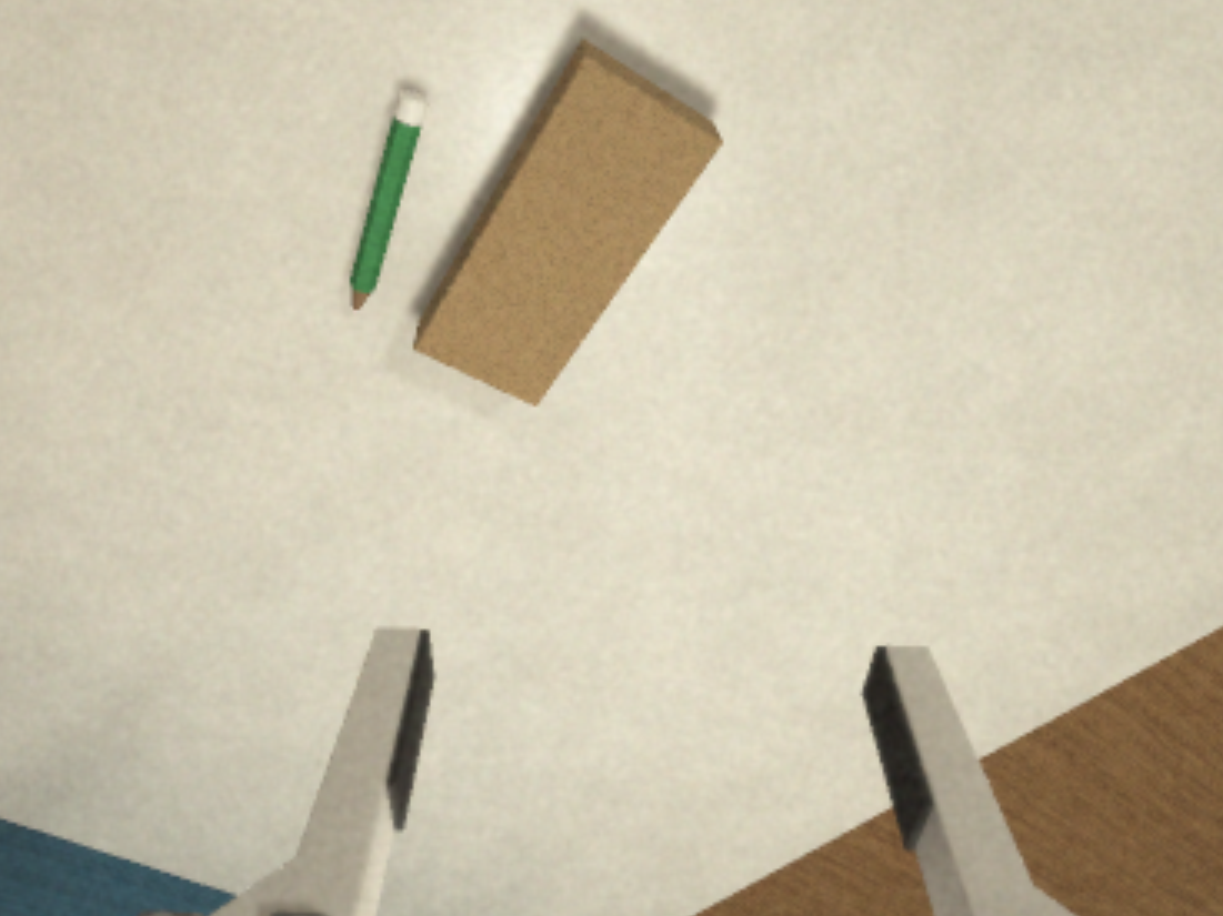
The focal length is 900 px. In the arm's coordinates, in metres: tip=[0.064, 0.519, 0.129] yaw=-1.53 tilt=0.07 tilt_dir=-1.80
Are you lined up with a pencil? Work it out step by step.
Pencil: pixel (388, 194)
Going straight down, the gripper lands at: (585, 155)
Error right in the image ≈ -0.073 m
Error up in the image ≈ -0.020 m
Image right, in the arm's axes = (cos(yaw), sin(yaw)) = (cos(-1.53), sin(-1.53)) = (0.041, -0.999)
Image up, in the arm's axes = (-sin(yaw), cos(yaw)) = (0.999, 0.041)
Move = error right * image right + error up * image up = -0.073 * (0.041, -0.999) + (-0.020) * (0.999, 0.041) = (-0.023, 0.072) m
Goal = tip + move = (0.064, 0.519) + (-0.023, 0.072) = (0.041, 0.591) m
Distance to move = sqrt((-0.023)^2 + 0.072^2) = 0.076 m
Lined up (within 0.02 m)? 0.076 >= 0.02, so no
